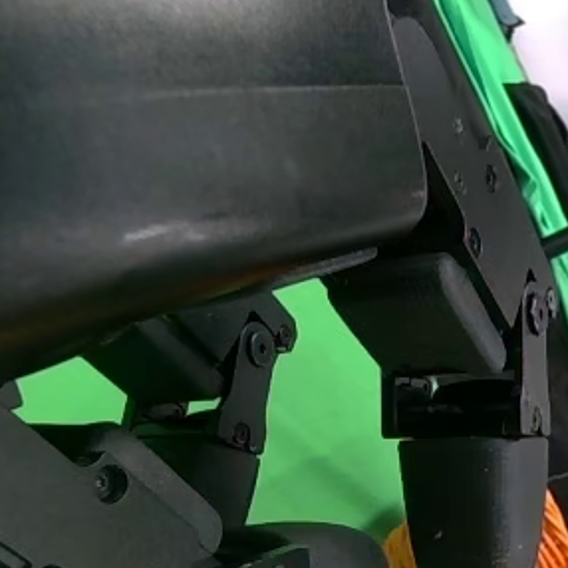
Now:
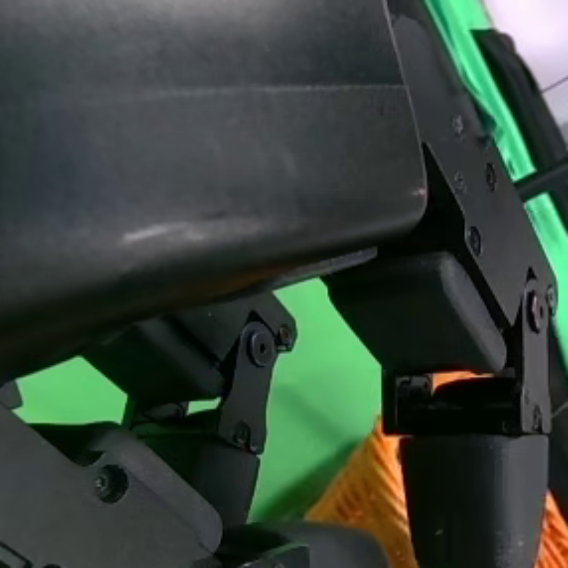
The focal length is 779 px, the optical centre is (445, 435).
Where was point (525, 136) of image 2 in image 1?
[557, 187]
